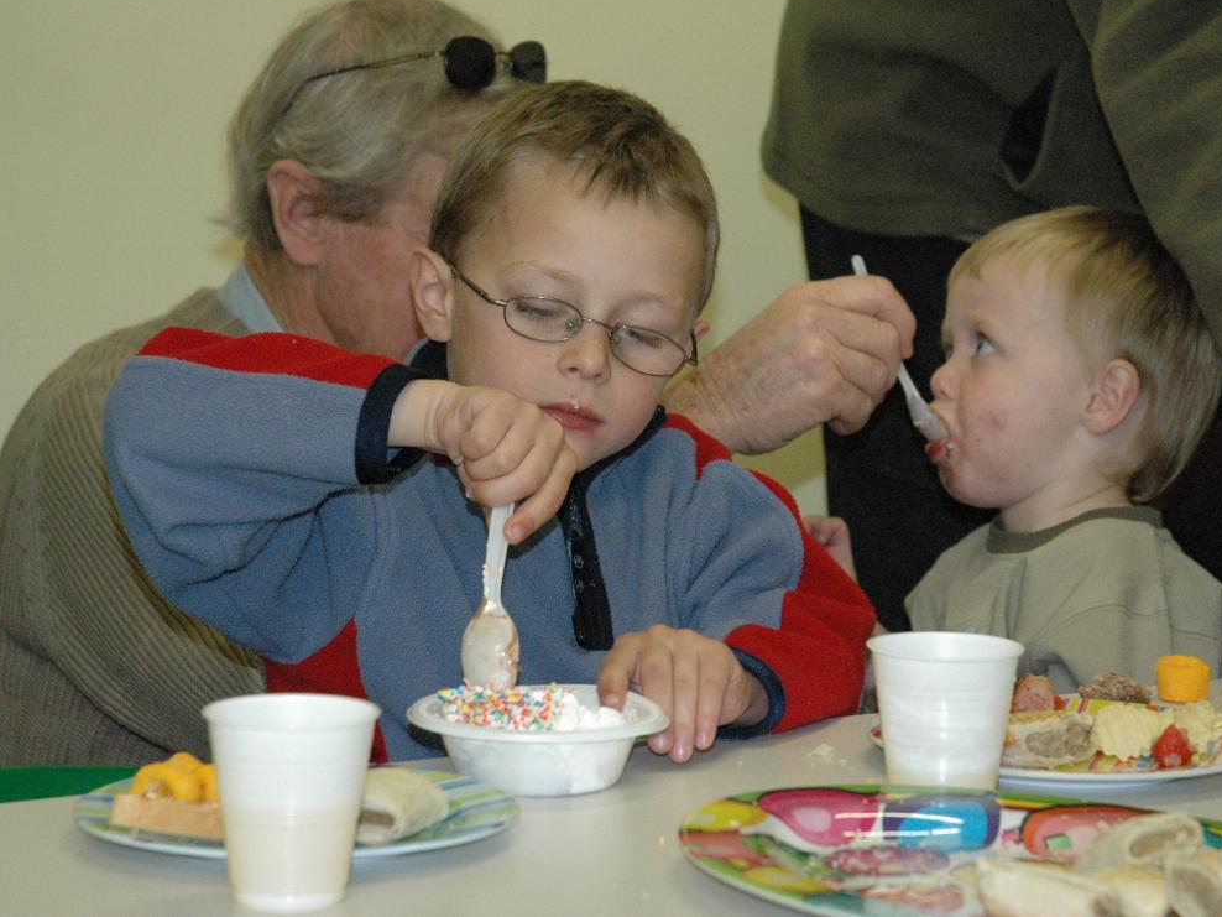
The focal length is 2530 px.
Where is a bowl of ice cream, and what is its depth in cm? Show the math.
Pixel: (537, 734)
Opposite edges: (407, 718), (663, 728)
Size in the image = √((663 − 407)² + (728 − 718)²) = 256 px
True size ≈ 11.2 cm
Depth = focal length × true size ÷ size in the image = 2530 × 11.2 ÷ 256 = 110.7 cm
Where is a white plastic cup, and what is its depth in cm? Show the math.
Pixel: (290, 793)
Opposite edges: (287, 912), (293, 694)
Size in the image = √((293 − 287)² + (912 − 694)²) = 218 px
True size ≈ 8.0 cm
Depth = focal length × true size ÷ size in the image = 2530 × 8.0 ÷ 218 = 92.8 cm
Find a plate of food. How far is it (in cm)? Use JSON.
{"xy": [1021, 860], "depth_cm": 96.6}
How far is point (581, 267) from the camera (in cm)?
148.0
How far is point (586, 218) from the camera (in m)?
1.490
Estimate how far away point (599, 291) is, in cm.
148.0
